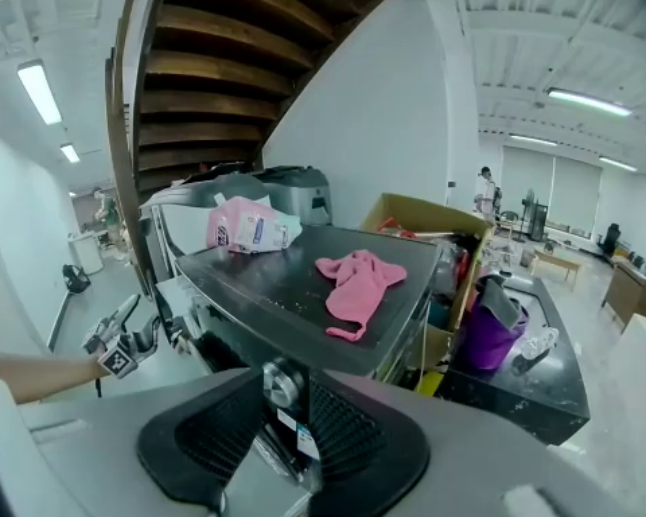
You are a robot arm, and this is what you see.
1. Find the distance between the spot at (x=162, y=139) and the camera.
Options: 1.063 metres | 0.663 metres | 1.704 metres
1.063 metres
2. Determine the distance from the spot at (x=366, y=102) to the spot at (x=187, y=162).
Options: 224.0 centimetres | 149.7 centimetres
149.7 centimetres
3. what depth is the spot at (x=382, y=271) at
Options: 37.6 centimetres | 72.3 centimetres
37.6 centimetres
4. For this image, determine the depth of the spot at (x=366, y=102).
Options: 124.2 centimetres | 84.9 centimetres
124.2 centimetres
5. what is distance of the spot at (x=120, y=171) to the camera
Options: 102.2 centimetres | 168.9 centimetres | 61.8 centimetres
102.2 centimetres
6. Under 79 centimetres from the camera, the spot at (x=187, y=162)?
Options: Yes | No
No
